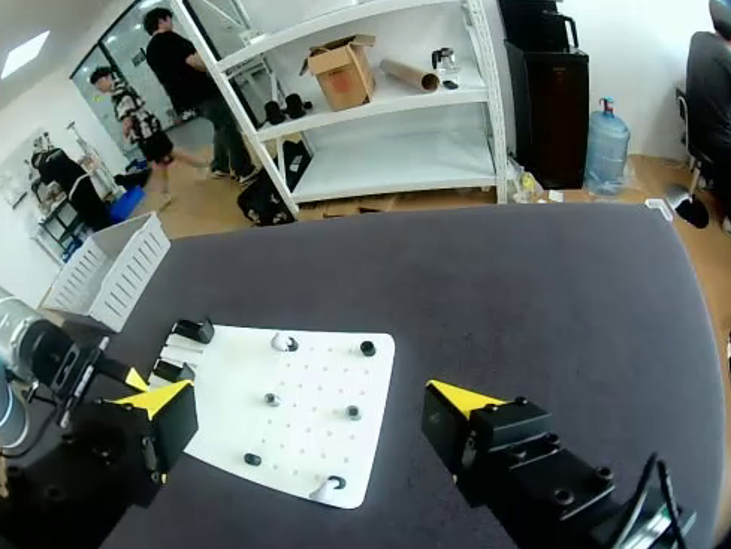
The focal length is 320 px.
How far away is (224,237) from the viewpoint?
0.500 metres

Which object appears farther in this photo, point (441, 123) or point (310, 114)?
point (441, 123)

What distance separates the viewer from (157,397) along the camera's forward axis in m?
0.080

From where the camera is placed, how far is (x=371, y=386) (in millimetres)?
263

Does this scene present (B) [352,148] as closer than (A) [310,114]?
No

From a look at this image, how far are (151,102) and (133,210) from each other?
53.92 inches

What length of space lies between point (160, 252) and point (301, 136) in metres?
1.615

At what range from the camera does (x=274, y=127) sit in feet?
4.393

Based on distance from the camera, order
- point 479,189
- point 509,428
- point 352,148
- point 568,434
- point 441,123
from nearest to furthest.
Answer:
point 509,428 → point 568,434 → point 479,189 → point 441,123 → point 352,148

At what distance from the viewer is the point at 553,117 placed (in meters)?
1.092

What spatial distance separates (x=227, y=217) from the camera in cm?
203.5

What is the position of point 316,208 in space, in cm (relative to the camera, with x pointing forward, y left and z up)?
(172.0, 26.9, 36.7)

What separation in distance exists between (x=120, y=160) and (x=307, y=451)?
15.839ft

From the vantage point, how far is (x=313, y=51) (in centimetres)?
107.5

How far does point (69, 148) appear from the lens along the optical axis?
2.346m

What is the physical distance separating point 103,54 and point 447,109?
12.671 ft

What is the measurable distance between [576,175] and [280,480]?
5.449 feet

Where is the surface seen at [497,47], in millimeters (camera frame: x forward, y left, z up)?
(1181, -709, 1121)

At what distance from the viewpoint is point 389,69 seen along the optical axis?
4.238 feet

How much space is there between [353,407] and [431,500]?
10.2 cm

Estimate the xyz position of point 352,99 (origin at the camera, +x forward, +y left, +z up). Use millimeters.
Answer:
(1165, 34, 721)

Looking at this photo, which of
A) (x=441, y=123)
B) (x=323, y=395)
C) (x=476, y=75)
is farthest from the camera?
(x=441, y=123)

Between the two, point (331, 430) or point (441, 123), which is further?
point (441, 123)
